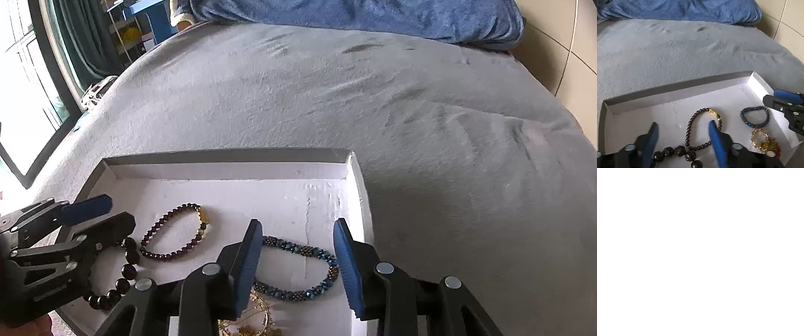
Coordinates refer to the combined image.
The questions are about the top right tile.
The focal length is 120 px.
[request] When you look at this photo, can you tell me which of the two, the white tray at pixel column 676, row 90 or the rumpled blue blanket at pixel column 684, row 2, is positioned farther away from the camera that took it?
[reply] the rumpled blue blanket
[request] Along the optical axis, what's the offset from the spot at column 720, row 97 to the spot at column 691, row 28?
[reply] about 28.6 cm
[request] Measure the straight-line distance from the rumpled blue blanket at pixel column 684, row 2 to the spot at column 753, row 145.
[reply] about 86.4 cm
[request] For this image, is the spot at column 753, row 145 less than 6 cm away from the camera?
[reply] nope
[request] Please tell me the depth of the spot at column 735, row 79 as seen from the camera.
[reply] about 23.4 cm
[request] Quick sanity check: the spot at column 768, row 19 more than 65 cm out from the camera?
[reply] yep
[request] camera to the spot at column 674, row 61 longer than camera to the spot at column 605, row 78?
[reply] yep
